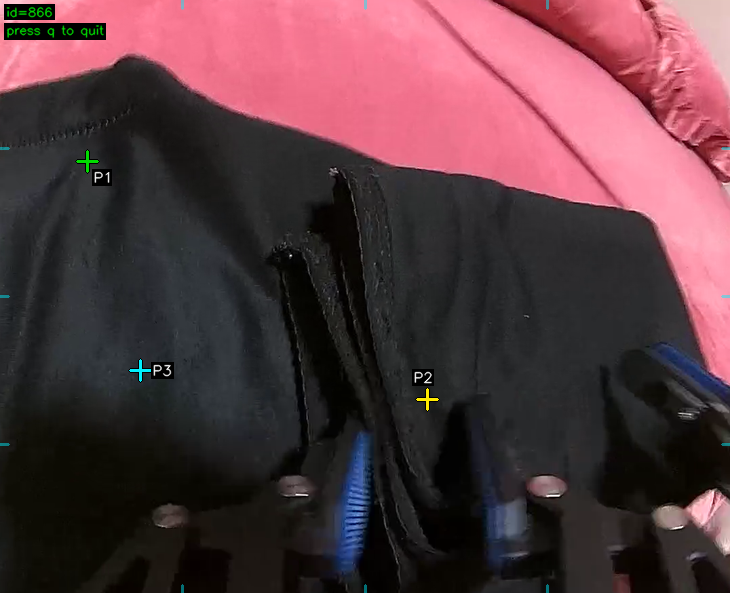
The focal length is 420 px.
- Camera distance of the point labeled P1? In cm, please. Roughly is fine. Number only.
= 10
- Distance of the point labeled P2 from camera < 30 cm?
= Yes.
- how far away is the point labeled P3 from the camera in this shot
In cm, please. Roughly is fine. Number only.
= 9
